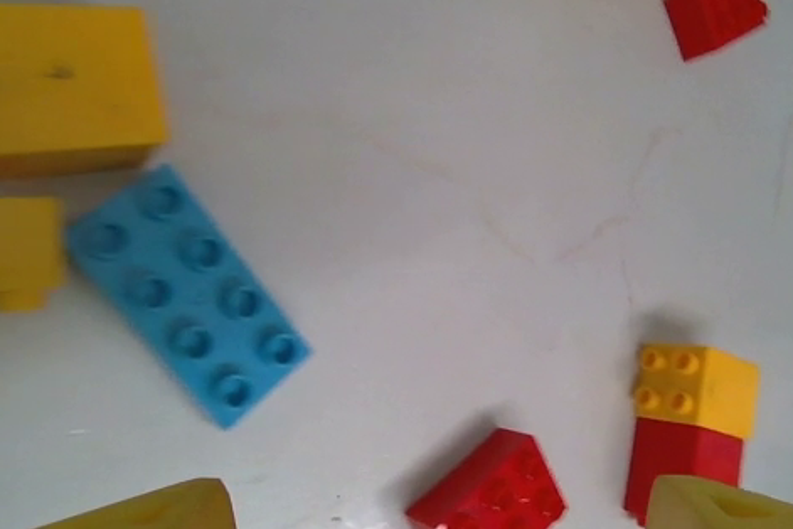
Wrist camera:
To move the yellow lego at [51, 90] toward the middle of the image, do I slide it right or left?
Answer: Right
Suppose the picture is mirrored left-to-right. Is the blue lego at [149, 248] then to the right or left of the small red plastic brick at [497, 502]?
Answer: Right
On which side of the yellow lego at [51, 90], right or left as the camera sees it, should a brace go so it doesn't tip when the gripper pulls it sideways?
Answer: Right
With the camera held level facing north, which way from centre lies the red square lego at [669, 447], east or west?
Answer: East
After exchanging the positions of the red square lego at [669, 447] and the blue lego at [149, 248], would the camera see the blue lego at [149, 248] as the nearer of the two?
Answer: No
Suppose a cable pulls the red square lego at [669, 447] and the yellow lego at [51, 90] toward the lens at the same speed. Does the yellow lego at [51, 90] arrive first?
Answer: Yes
